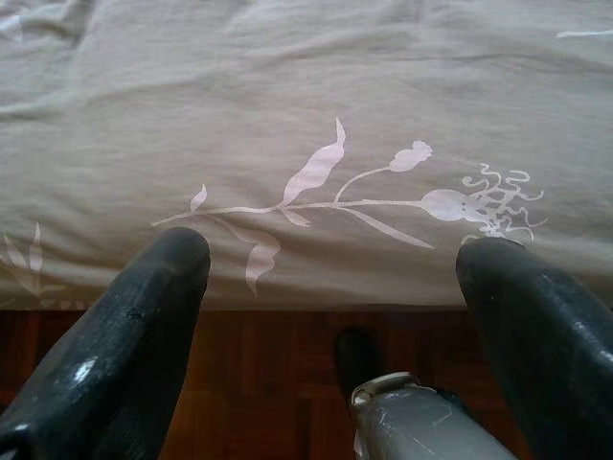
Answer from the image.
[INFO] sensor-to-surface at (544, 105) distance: 24.0 cm.
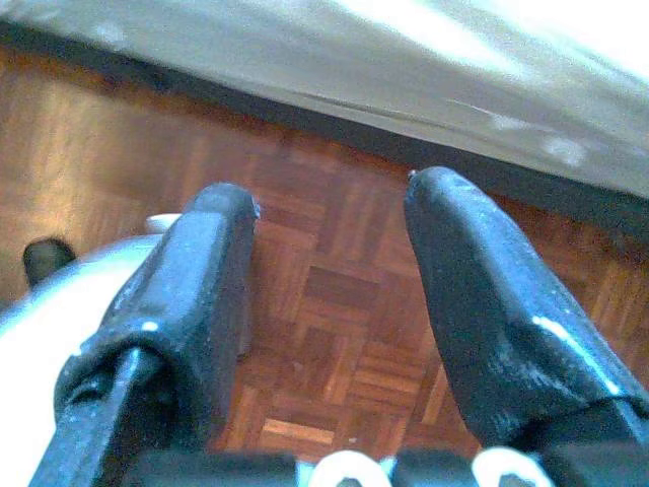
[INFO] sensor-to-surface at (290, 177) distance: 66.7 cm.
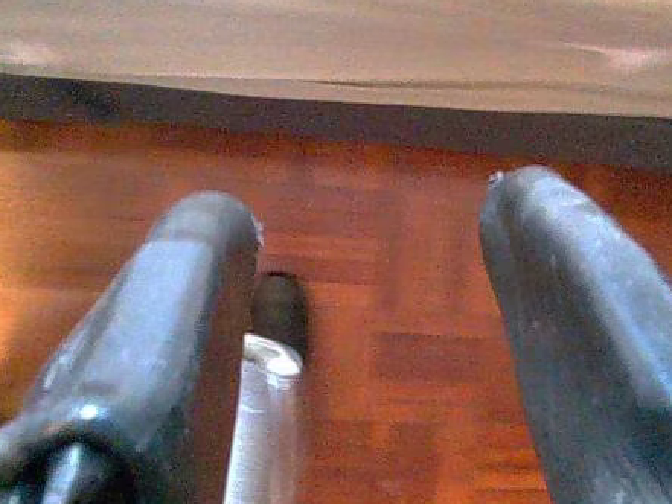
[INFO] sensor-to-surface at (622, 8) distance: 26.4 cm.
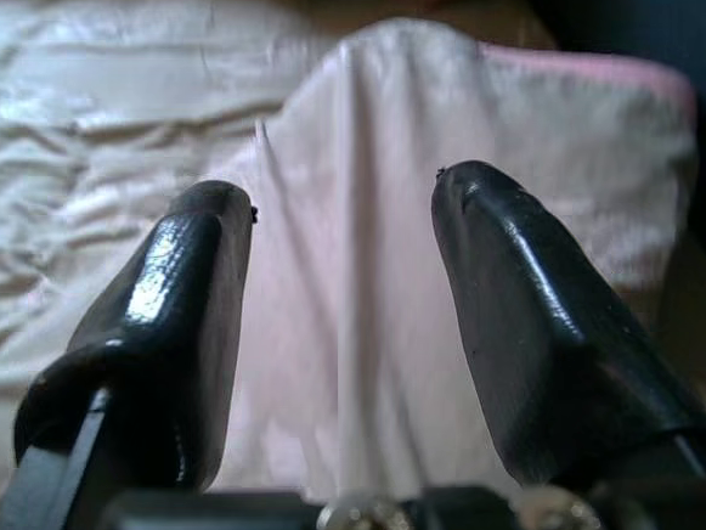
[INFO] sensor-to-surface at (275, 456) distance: 22.6 cm.
